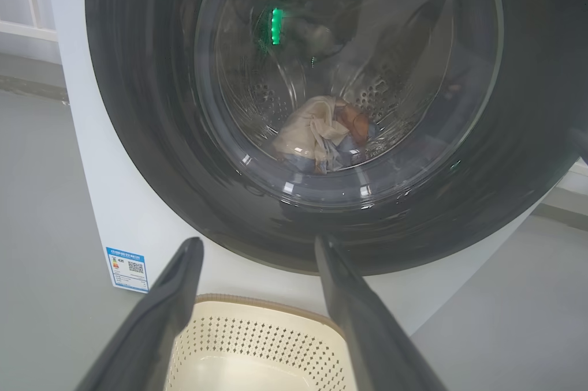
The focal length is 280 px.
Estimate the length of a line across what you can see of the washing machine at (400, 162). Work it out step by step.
Actual size ≈ 54.7 cm
Edges: (82, 162), (573, 162)
Size in pixels = 573 - 82 = 491 px
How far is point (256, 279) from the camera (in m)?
0.465
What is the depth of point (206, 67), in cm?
30.6
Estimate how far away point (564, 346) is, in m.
0.618
